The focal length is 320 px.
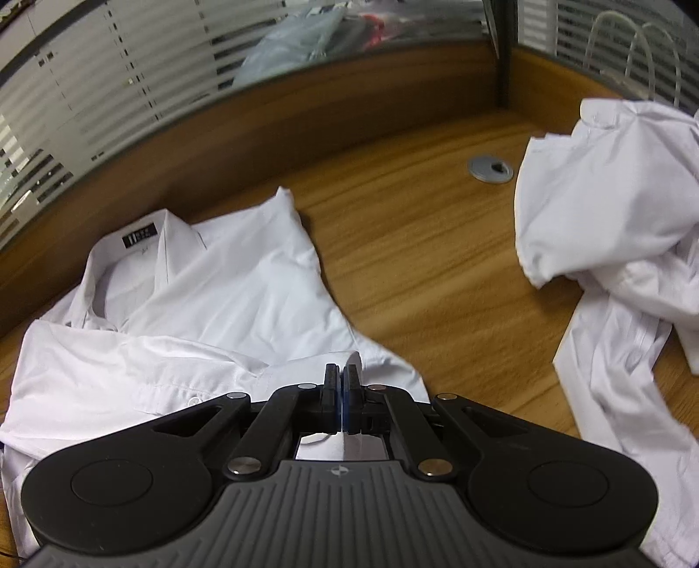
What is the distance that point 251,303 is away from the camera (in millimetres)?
327

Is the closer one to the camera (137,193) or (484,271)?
(484,271)

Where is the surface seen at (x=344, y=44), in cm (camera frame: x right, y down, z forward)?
(0.7, -37.4, 39.8)

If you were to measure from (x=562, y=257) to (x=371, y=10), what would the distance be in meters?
0.449

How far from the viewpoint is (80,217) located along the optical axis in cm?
38.5

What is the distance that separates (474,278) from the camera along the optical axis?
1.021 feet

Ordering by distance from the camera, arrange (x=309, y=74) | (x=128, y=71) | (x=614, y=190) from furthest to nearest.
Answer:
(x=309, y=74) → (x=128, y=71) → (x=614, y=190)

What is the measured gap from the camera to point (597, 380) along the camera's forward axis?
191 mm

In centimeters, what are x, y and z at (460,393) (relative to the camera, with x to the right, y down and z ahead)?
(9.9, 8.4, 24.8)

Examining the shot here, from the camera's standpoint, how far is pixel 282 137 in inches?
18.01

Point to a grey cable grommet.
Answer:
(490,168)

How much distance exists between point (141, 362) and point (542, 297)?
41.9 cm

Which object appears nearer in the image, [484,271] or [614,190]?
[614,190]

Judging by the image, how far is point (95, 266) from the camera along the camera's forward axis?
412 millimetres

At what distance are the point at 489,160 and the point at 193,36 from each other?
0.455m

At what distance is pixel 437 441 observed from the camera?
0.235ft

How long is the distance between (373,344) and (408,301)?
0.208ft

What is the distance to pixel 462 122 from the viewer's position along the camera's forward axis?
20.13 inches
